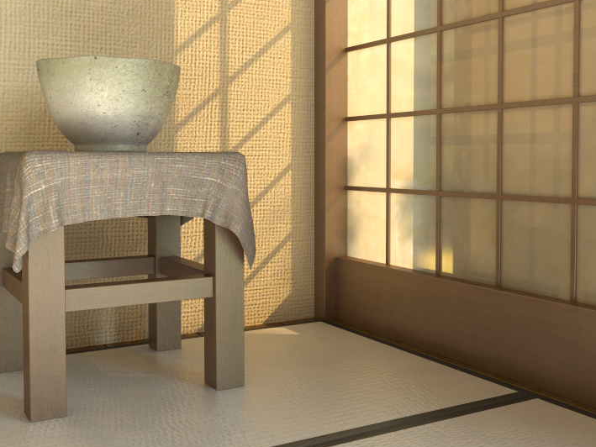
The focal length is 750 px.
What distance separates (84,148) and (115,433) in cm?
70

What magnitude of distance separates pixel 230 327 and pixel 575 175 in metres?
0.93

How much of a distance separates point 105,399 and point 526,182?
1201 mm

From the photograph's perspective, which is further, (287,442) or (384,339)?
(384,339)

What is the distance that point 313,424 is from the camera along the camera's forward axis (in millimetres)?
1634

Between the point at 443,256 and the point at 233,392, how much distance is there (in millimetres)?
797

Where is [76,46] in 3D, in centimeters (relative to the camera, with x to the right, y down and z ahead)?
(-68, -54, 227)

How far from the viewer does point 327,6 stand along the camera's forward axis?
2616 mm

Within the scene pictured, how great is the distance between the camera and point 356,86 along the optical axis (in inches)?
104

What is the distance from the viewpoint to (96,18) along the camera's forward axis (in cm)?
229

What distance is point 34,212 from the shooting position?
5.29ft

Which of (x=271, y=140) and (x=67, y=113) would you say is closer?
(x=67, y=113)

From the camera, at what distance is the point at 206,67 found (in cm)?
249

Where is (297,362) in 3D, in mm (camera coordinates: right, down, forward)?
(-2, 392, 2126)

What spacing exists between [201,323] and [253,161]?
0.58 metres

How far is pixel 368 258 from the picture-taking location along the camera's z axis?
8.58 feet

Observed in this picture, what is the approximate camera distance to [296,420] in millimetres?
1661

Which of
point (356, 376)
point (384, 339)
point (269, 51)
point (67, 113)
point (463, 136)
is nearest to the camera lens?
point (67, 113)

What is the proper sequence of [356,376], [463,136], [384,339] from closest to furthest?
[356,376], [463,136], [384,339]

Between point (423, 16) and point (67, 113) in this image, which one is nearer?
point (67, 113)

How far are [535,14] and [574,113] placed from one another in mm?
294

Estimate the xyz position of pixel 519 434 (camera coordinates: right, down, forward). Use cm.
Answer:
(46, 44, 157)

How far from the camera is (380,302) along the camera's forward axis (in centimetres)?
249
